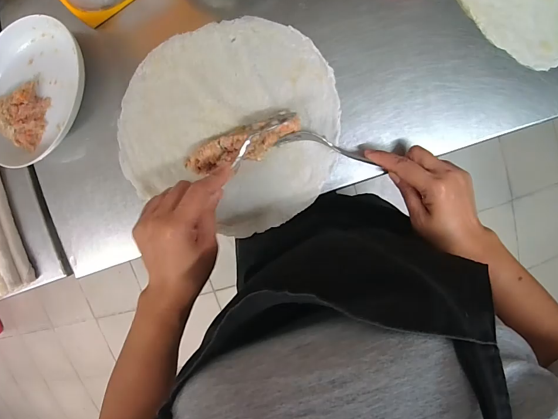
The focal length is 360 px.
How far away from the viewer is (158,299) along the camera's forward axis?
0.316 metres

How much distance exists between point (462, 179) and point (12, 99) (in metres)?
0.542

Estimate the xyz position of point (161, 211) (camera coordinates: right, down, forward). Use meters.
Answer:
(-0.104, 0.002, 0.309)

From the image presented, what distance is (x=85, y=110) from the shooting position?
40.3cm

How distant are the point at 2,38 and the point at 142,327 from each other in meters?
0.423

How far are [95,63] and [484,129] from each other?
1.590 feet

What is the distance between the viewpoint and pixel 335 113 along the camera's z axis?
0.382m

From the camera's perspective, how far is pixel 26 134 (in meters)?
0.382

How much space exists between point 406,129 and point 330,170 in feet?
0.327

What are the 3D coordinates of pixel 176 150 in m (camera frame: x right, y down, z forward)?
(-0.117, -0.069, 0.402)

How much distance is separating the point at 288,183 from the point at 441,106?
0.653 feet

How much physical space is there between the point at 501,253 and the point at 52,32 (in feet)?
1.970

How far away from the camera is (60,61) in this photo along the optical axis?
1.257ft

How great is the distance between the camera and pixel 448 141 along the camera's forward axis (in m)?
0.381

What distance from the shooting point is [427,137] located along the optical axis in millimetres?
382

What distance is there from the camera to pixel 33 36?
364 millimetres

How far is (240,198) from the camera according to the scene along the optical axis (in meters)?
0.401

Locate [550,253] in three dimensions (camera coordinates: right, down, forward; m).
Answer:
(1.159, 0.164, 1.204)
